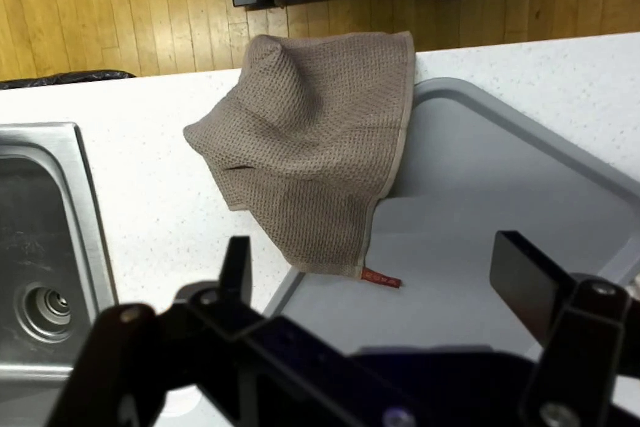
Is the brown waffle-weave towel near (x=298, y=139) too wide to be grasped by fingers that can open only to 40 centimeters? (yes/no)
no
To reach the red tag in this image, which way should the brown waffle-weave towel near (x=298, y=139) go vertically?
down
